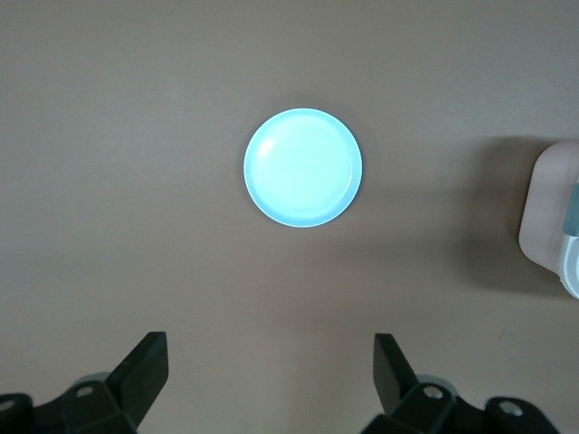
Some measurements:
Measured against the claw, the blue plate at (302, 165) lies right.
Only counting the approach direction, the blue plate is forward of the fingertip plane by forty-one centimetres.
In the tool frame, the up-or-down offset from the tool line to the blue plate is twelve centimetres up.
